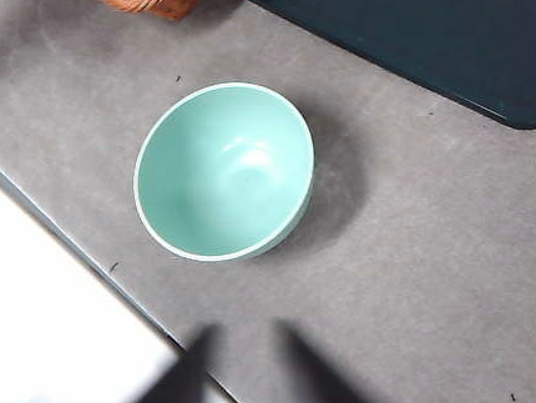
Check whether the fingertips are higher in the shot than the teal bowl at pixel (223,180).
No.
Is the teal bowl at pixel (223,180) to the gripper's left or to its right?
Left.
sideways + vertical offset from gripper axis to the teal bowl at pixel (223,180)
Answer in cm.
1.6cm left and 5.7cm down.
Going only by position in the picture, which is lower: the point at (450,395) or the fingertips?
The point at (450,395).
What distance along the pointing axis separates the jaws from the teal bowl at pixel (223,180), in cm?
Approximately 27.7cm.
